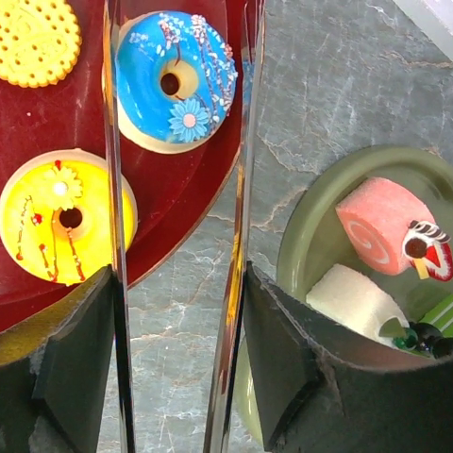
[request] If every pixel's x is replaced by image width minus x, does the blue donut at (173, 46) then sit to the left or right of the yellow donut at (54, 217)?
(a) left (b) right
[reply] a
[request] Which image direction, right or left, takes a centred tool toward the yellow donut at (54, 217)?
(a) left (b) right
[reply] a
